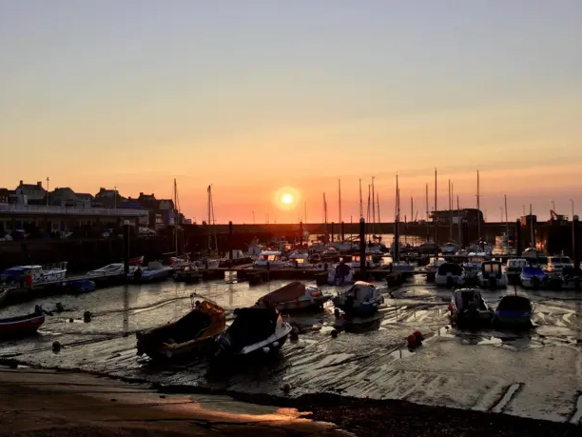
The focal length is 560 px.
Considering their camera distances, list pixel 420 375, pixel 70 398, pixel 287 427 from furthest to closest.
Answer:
pixel 420 375
pixel 70 398
pixel 287 427

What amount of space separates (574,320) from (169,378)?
22364 millimetres

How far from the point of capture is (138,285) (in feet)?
175

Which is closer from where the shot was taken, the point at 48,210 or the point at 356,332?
the point at 356,332

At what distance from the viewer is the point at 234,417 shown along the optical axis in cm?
1491

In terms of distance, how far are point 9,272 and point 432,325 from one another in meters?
39.0

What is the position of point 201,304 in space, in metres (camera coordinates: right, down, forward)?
(-4.29, 4.10, 26.62)

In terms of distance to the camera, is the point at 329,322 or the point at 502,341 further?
the point at 329,322

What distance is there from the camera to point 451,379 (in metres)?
19.1

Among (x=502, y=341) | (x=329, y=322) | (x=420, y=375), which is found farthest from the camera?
(x=329, y=322)

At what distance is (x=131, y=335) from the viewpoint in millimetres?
27963

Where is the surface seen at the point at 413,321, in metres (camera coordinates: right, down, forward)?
(6.85, 5.76, 31.14)

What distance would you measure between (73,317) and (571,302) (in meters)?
32.2

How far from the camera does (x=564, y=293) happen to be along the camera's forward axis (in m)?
41.8

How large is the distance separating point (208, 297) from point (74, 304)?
1003cm

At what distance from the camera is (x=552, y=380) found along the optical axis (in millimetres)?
18813

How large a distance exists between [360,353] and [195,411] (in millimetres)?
9684

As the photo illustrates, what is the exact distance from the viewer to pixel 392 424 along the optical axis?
14.5 meters

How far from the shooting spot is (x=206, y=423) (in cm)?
1414

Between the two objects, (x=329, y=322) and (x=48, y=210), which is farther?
(x=48, y=210)

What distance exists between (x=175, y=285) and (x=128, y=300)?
421 inches

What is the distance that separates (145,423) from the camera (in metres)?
13.9

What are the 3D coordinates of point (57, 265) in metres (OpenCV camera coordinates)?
(-24.17, 4.83, 57.72)
